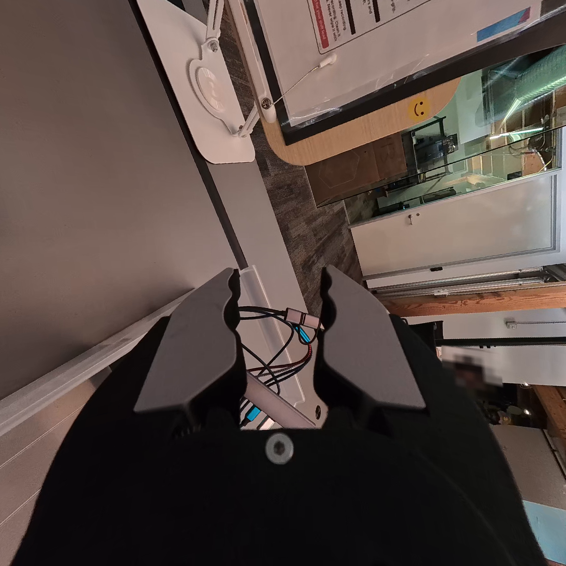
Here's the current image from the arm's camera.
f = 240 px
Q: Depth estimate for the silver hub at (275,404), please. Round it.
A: 24 cm
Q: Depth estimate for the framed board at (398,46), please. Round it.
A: 26 cm
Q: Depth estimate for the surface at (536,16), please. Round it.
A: 24 cm
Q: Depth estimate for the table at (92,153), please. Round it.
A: 24 cm
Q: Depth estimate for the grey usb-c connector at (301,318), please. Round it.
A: 29 cm
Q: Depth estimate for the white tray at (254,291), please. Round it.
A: 30 cm
